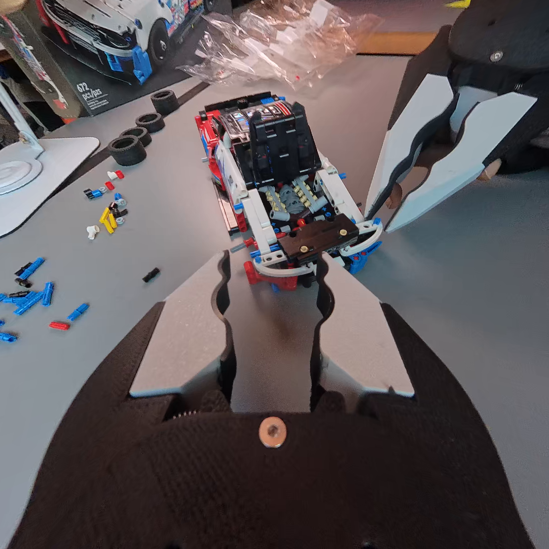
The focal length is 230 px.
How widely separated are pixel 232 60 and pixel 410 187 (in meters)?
0.436

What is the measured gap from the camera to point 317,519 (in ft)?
0.128

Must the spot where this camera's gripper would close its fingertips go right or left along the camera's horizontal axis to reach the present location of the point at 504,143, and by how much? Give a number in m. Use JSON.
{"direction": "right", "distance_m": 0.138}

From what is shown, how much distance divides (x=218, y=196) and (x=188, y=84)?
0.411 metres

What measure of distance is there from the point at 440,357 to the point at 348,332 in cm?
12.2

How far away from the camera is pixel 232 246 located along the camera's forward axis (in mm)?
226

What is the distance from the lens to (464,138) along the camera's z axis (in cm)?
14.7

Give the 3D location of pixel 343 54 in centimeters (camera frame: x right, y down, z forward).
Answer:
(12.1, -38.5, 40.2)

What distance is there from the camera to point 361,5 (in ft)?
2.136

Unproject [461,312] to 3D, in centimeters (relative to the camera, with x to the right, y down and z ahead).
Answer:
(13.9, 2.8, 17.2)

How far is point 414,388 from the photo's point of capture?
0.063 metres

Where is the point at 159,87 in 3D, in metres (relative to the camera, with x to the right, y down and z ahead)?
(-0.242, -0.394, 0.486)

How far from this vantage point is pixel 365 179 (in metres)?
0.269

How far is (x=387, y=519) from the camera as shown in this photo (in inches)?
1.54

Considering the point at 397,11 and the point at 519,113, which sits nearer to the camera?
the point at 519,113

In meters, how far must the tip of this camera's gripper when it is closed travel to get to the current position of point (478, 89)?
0.180

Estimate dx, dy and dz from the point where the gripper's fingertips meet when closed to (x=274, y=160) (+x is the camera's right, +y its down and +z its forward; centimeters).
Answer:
(0.0, -8.0, 3.8)

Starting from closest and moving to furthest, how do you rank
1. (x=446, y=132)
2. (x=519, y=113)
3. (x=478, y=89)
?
1. (x=519, y=113)
2. (x=478, y=89)
3. (x=446, y=132)

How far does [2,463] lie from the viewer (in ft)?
0.459

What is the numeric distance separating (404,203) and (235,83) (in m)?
0.463

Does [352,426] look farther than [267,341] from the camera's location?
No

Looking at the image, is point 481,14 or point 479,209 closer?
point 481,14

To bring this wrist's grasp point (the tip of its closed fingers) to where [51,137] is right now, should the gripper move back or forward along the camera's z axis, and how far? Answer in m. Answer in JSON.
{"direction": "forward", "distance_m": 0.244}

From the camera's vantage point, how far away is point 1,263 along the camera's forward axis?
0.236 m

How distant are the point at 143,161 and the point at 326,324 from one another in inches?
14.39

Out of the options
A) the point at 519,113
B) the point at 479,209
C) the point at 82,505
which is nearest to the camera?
the point at 82,505

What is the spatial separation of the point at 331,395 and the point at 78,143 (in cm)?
50.9
